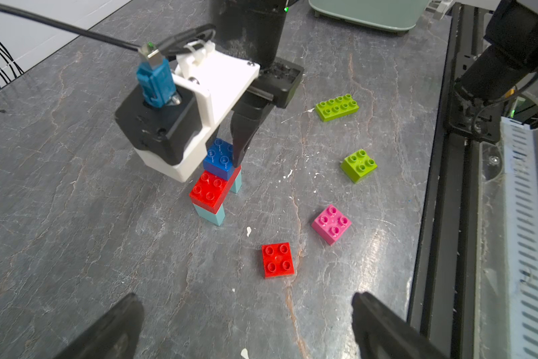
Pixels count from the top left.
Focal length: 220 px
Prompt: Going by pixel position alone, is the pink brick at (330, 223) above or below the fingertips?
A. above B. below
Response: A. above

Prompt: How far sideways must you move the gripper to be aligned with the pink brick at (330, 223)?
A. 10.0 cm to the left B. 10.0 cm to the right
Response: B. 10.0 cm to the right

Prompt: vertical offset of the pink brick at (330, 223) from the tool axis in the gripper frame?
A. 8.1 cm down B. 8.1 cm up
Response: A. 8.1 cm down

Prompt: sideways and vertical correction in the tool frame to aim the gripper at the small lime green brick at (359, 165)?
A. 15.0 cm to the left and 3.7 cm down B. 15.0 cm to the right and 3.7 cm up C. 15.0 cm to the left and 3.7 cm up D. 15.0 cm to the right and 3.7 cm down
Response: D. 15.0 cm to the right and 3.7 cm down

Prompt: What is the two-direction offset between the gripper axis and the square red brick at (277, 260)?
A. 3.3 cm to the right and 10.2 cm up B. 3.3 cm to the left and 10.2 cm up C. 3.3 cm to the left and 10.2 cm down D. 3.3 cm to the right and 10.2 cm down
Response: D. 3.3 cm to the right and 10.2 cm down

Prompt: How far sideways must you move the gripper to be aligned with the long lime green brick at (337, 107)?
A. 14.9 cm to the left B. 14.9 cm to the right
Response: B. 14.9 cm to the right

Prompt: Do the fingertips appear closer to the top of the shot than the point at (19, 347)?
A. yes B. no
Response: A. yes

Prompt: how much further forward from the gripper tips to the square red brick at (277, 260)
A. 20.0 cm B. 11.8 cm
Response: B. 11.8 cm

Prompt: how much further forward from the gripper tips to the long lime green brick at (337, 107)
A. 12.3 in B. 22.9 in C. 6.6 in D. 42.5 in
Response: A. 12.3 in

